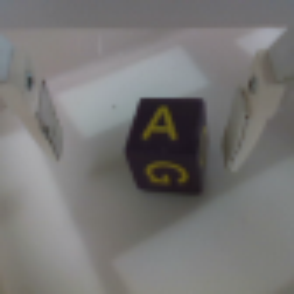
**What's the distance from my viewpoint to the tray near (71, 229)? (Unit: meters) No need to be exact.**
Looks like 0.16 m.

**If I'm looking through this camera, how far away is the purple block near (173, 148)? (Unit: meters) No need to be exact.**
The camera is 0.14 m from the purple block near (173, 148).

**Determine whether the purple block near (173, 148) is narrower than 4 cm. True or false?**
true

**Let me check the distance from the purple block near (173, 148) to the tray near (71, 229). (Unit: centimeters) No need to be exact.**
Close to 6 cm.

